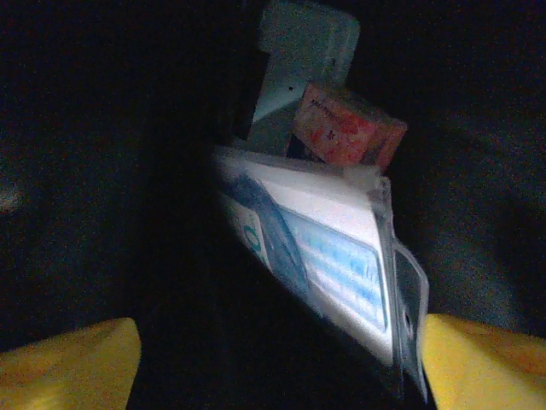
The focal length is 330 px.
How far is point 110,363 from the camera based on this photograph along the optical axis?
0.259 feet

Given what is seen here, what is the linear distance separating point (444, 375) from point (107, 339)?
0.082 m

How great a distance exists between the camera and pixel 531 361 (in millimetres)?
71

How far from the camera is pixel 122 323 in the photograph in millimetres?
86

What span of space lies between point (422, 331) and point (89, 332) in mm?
88

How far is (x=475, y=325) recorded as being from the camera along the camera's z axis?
0.080m

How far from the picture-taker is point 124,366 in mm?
86

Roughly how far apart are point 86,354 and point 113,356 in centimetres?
1.1

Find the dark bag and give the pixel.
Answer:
(85,170)

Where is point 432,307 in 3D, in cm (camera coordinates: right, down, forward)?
(8.7, 5.7, 18.3)

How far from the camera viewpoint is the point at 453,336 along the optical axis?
7.7cm

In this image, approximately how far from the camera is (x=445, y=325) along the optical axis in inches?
3.21

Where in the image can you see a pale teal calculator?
[299,43]

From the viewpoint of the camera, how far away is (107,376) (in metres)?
0.077

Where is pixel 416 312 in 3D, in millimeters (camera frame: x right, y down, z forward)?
(40, 30, 94)

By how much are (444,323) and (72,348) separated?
8.8cm

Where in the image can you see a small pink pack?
(345, 128)
